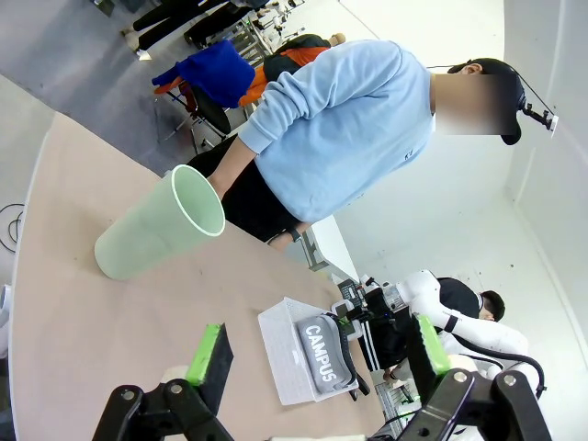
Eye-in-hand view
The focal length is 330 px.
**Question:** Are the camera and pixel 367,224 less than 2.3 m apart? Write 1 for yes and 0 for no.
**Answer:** 0

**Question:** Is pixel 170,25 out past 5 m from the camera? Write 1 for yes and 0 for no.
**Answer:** 0

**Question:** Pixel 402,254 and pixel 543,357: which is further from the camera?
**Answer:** I'd go with pixel 402,254.

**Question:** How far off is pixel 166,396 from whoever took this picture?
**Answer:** Somewhere near 0.10 m.

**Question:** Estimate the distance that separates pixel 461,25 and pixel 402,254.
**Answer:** 2.73 m

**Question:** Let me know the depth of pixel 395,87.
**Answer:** Depth: 0.74 m.

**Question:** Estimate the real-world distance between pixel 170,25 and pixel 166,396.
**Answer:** About 3.00 m apart.

